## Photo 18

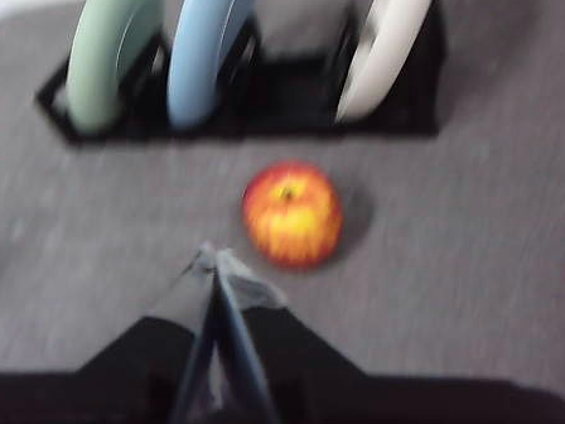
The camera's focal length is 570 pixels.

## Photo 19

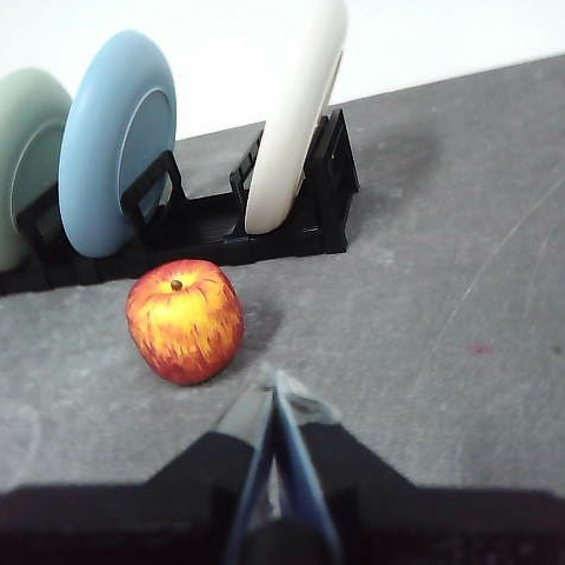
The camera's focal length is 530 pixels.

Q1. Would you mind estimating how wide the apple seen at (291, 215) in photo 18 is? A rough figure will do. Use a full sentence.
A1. To grasp the apple seen at (291, 215) in photo 18, the gripper must open about 7 cm.

